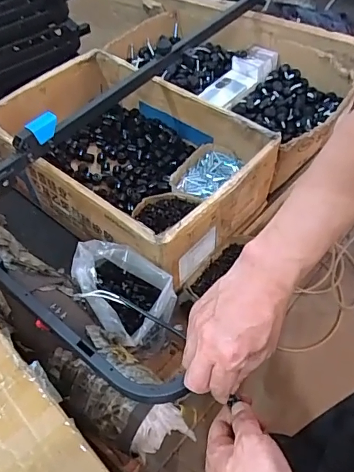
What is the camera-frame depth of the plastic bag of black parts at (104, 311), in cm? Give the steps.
Edges: (74, 254), (169, 320)
Physical size across the view ~ 19.0 cm
Apparent size = sqrt((169 - 74)**2 + (320 - 254)**2) = 116 px
Focal length ~ 440 px
Depth = focal length * physical size / apparent size = 440 * 19.0 / 116 = 72.1 cm
